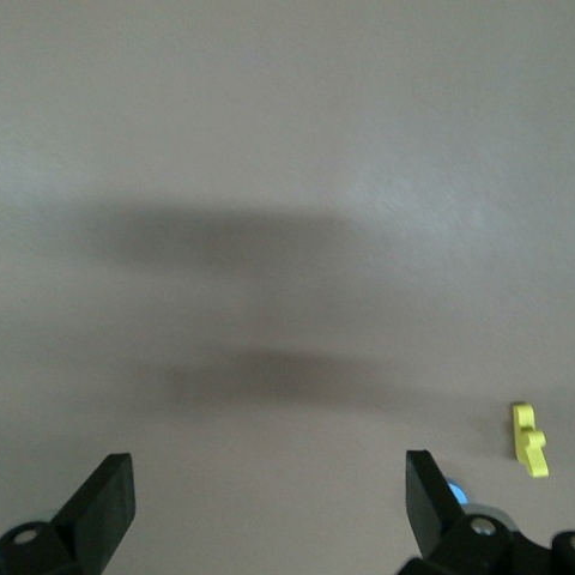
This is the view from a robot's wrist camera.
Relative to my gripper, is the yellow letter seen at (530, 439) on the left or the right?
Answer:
Right
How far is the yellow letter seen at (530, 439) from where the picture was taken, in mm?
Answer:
Around 246 mm
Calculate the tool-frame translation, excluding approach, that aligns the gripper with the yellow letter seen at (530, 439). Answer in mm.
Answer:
134 mm right, 29 mm down
